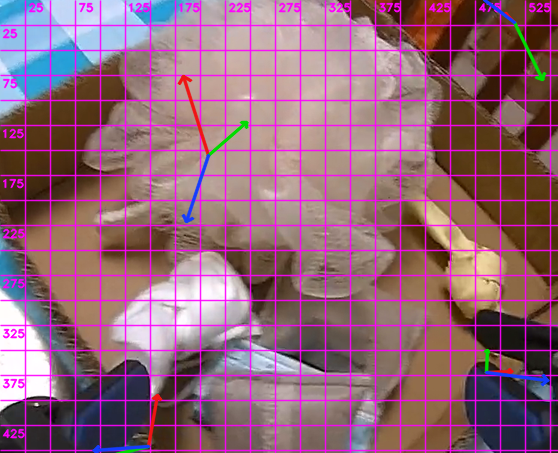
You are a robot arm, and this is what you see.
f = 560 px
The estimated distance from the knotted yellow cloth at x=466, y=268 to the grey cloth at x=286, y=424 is 6 inches.
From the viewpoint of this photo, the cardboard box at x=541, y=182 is 12 inches away.
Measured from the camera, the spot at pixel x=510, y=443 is 4 inches away.
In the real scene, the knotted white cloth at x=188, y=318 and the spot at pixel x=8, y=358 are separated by 3 inches, point to point.
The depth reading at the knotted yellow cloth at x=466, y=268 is 12 inches.
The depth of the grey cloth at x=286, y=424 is 8 inches.
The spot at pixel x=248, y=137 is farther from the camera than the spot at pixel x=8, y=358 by 2 inches.
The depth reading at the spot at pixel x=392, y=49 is 11 inches.
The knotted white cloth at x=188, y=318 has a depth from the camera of 9 inches.
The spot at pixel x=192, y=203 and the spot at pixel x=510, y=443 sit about 7 inches from each other.
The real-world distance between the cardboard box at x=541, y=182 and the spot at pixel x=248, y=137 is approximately 7 inches.
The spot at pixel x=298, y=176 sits 9 inches from the camera.
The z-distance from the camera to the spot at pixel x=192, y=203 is 9 inches.
